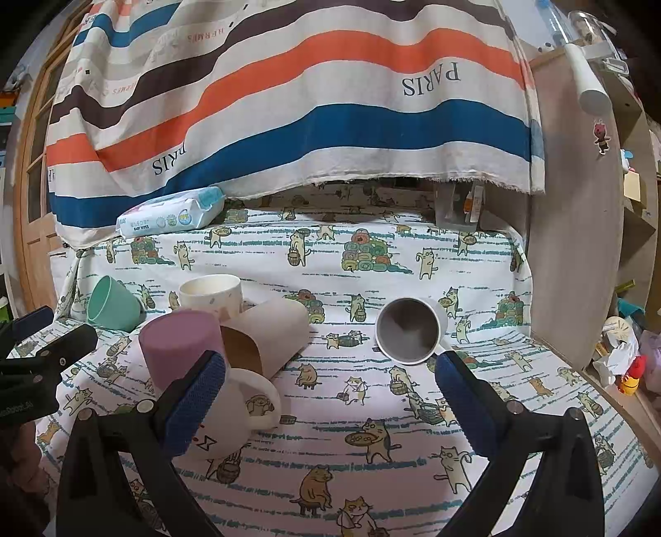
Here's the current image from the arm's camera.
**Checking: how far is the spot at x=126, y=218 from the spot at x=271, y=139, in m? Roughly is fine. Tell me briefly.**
About 0.30 m.

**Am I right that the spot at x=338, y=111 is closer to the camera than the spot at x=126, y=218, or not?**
yes

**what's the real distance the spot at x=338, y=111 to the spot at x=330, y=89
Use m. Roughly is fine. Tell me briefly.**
They're about 0.04 m apart.

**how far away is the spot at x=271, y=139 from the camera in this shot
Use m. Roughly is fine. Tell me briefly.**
Looks like 0.35 m.

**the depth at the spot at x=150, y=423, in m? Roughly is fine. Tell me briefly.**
0.05 m from the camera.

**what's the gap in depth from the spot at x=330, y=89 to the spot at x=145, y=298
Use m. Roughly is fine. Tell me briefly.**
0.11 m, approximately.

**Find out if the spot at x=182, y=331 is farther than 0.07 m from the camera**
yes

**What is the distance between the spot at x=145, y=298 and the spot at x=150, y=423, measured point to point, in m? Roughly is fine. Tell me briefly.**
It's about 0.45 m.

